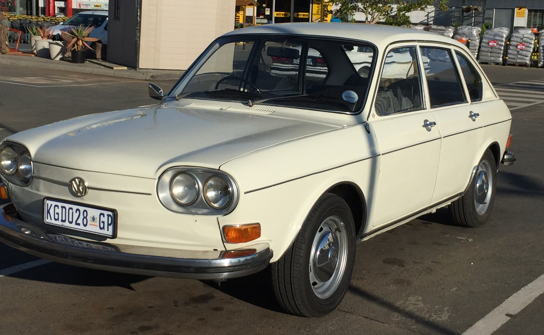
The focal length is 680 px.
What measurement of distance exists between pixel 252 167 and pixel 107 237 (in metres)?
0.86

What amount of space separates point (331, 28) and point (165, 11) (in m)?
16.3

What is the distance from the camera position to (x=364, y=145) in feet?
13.7

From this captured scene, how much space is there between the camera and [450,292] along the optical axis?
446 cm

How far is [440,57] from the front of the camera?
5422 millimetres

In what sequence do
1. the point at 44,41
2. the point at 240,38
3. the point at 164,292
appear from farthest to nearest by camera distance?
the point at 44,41 > the point at 240,38 > the point at 164,292

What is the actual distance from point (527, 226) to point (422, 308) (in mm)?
2363

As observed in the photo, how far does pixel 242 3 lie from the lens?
38.9m

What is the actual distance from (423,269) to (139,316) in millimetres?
2103

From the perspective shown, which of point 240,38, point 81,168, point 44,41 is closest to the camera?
point 81,168

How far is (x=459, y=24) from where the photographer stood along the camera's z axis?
4391cm

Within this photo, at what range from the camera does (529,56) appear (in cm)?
3009

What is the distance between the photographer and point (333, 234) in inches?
158

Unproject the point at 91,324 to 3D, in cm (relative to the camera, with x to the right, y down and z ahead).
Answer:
(-101, 89, 382)

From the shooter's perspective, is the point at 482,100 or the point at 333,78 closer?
the point at 333,78

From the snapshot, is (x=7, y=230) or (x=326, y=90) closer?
(x=7, y=230)

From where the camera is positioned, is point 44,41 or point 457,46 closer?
point 457,46

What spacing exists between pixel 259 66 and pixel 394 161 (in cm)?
127

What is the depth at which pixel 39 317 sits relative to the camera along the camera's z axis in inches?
154

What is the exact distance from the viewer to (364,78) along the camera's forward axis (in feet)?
15.1

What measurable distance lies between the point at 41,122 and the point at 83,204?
305 inches

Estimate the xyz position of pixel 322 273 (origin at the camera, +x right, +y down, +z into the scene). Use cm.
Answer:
(30, 62, 398)

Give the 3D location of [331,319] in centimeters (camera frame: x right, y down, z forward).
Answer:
(35, 89, 398)
